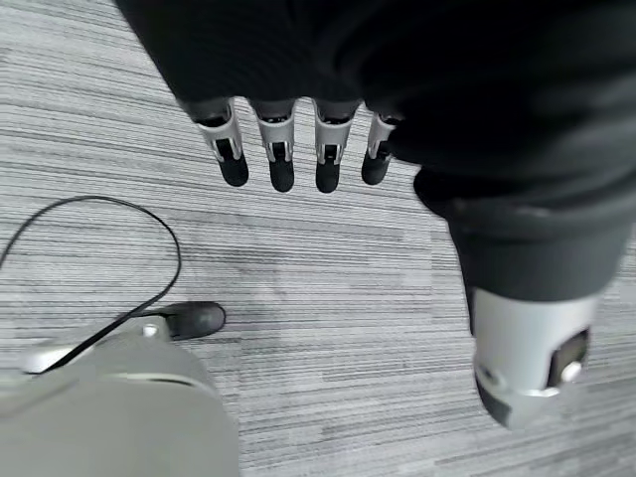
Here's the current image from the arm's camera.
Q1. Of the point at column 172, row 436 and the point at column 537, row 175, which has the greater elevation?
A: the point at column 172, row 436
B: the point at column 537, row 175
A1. B: the point at column 537, row 175

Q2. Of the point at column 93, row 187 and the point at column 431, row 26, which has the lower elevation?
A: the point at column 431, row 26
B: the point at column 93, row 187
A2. B: the point at column 93, row 187

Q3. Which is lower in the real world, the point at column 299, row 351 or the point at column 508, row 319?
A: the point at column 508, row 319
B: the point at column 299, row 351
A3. B: the point at column 299, row 351

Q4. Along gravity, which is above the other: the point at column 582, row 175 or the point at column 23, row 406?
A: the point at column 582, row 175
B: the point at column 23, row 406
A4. A: the point at column 582, row 175

